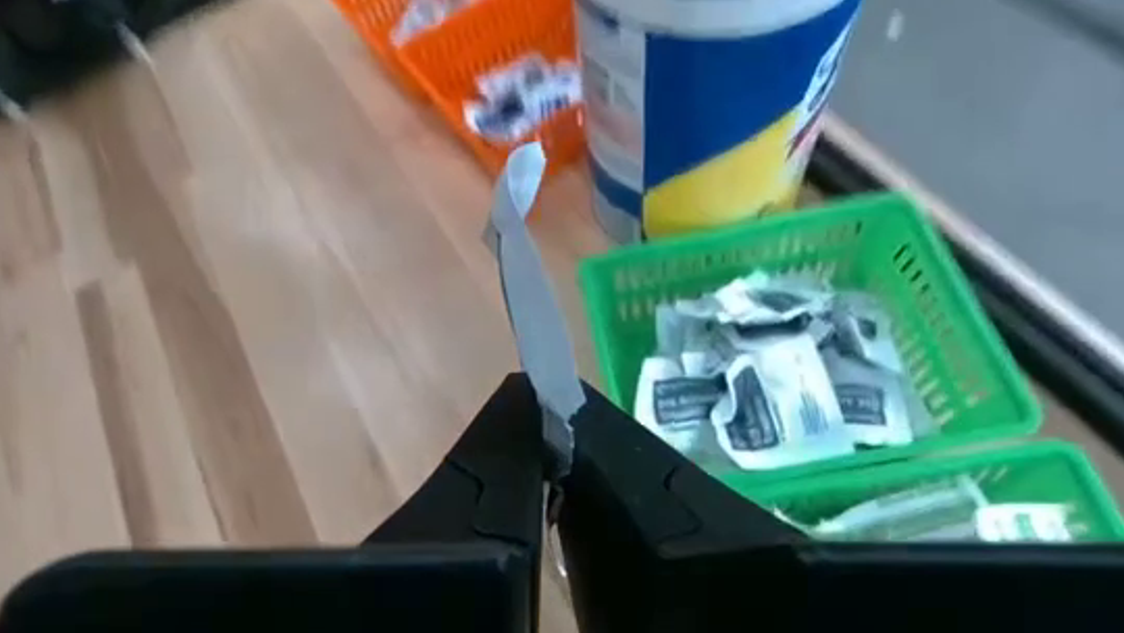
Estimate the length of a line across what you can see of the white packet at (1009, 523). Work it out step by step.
True span ≈ 3.1 cm
Edge pixels: (975, 523), (1066, 523)
Span in pixels = 1066 - 975 = 91 px
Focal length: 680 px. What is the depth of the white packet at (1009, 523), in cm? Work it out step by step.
Depth = focal length × true span / span in pixels = 680 × 3.1 / 91 = 23.2 cm
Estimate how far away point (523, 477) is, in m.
0.07
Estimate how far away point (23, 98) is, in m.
0.53
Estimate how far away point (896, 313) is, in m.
0.31
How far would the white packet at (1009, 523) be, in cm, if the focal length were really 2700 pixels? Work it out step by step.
Depth = focal length × true span / span in pixels = 2700 × 3.1 / 91 = 92.0 cm
